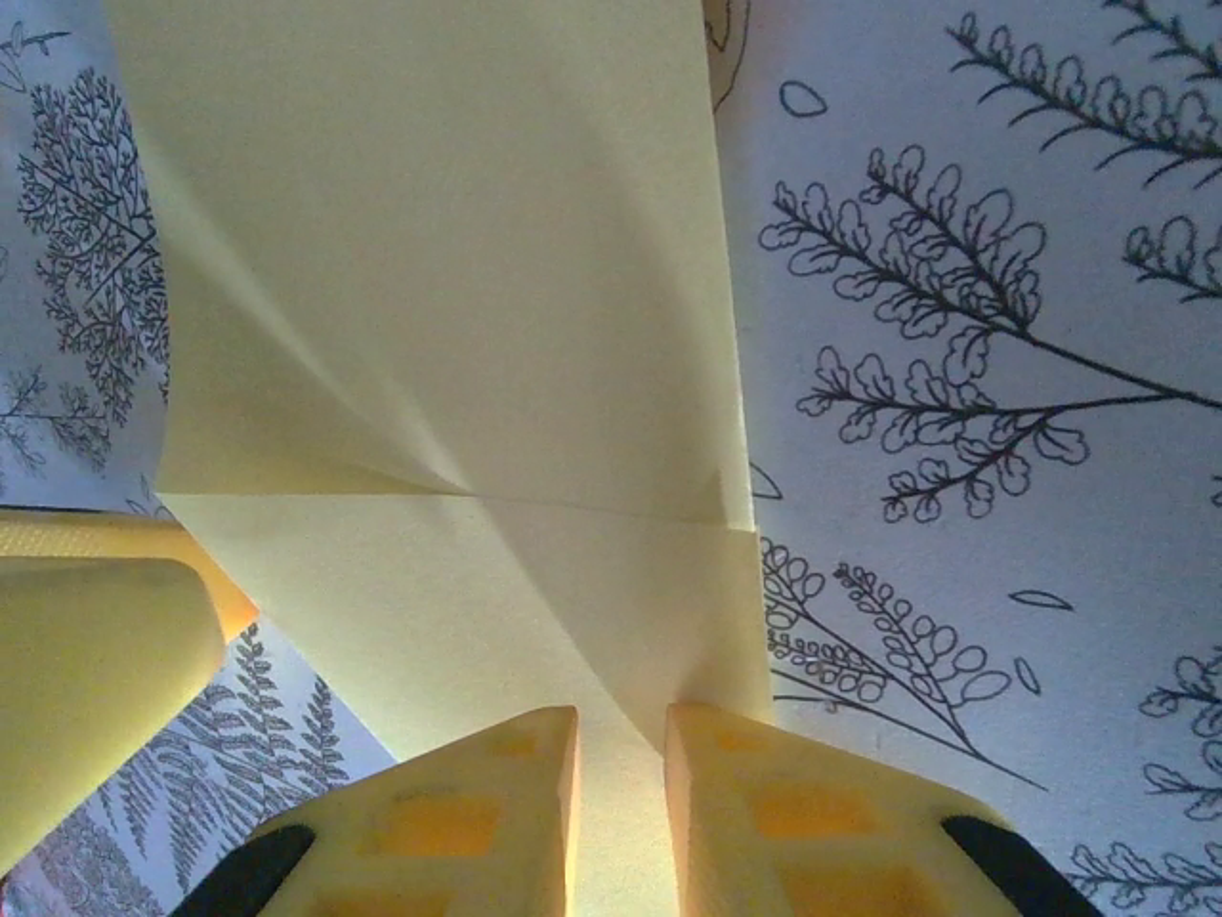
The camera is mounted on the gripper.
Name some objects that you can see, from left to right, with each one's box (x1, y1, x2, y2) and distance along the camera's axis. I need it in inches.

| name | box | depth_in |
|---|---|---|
| yellow object | [0, 558, 223, 873] | 3.1 |
| yellow object | [0, 510, 258, 640] | 4.5 |
| yellow folded paper | [109, 0, 769, 915] | 3.7 |

